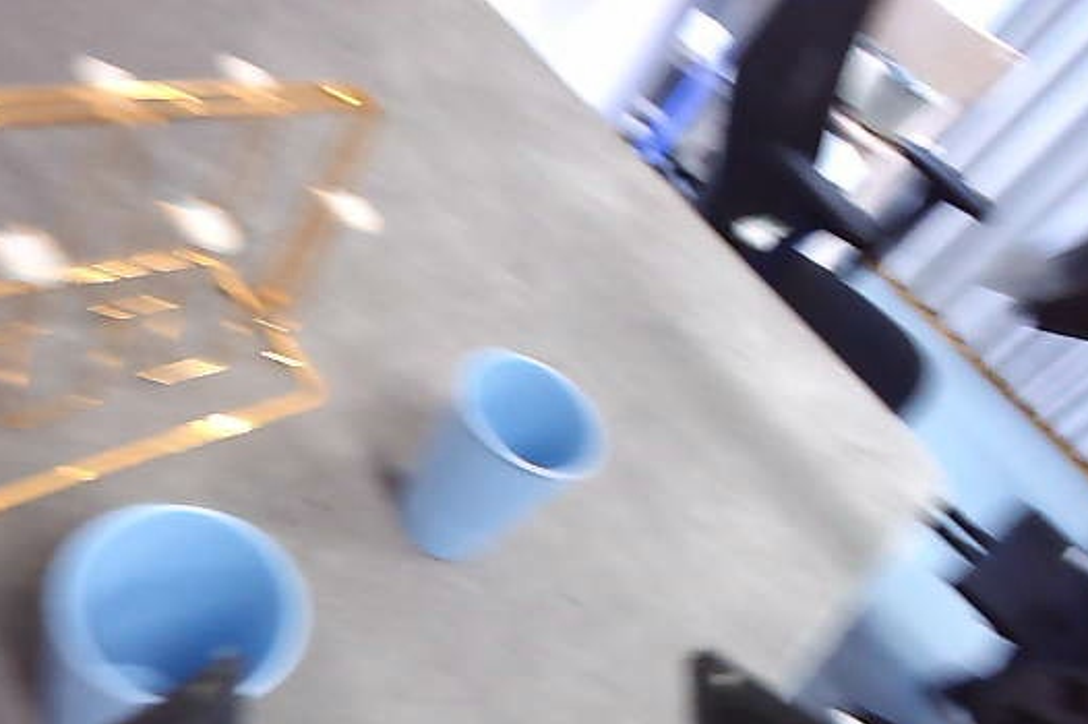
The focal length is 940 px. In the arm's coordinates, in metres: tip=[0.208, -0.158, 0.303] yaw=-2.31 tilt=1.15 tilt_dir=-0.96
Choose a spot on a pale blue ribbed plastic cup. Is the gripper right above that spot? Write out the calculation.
Pale blue ribbed plastic cup: pixel (158, 588)
Where the gripper would land: below the picture
Offset right in the picture ≈ -0.030 m
Offset up in the picture ≈ 0.163 m
Picture right, in the arm's axes = (cos(yaw), sin(yaw)) = (cos(-2.31), sin(-2.31)) = (-0.674, -0.739)
Picture up, in the arm's axes = (-sin(yaw), cos(yaw)) = (0.739, -0.674)
Move = offset right × picture right + offset up × picture up = -0.030 × (-0.674, -0.739) + 0.163 × (0.739, -0.674) = (0.141, -0.088) m
Target = tip + move = (0.208, -0.158) + (0.141, -0.088) = (0.349, -0.246) m
Length of the move = √(0.141² + (-0.088)²) = 0.166 m
Lined up (within 0.02 m)? 0.166 ≥ 0.02, so no
